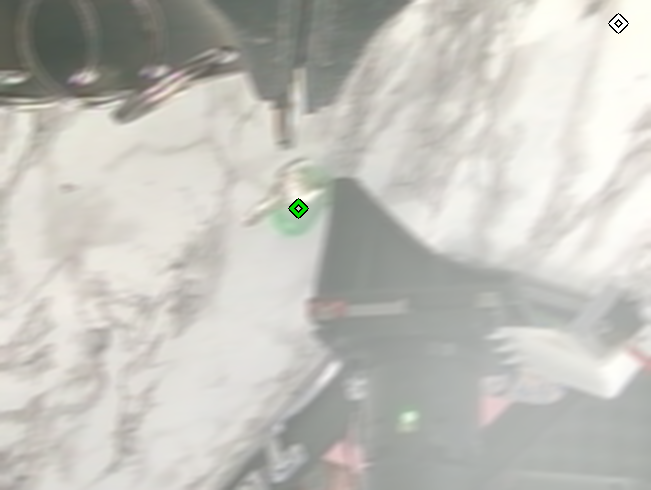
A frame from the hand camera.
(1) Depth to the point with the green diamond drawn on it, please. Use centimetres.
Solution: 55.7 centimeters
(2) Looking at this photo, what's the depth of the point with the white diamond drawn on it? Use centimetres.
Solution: 56.3 centimeters
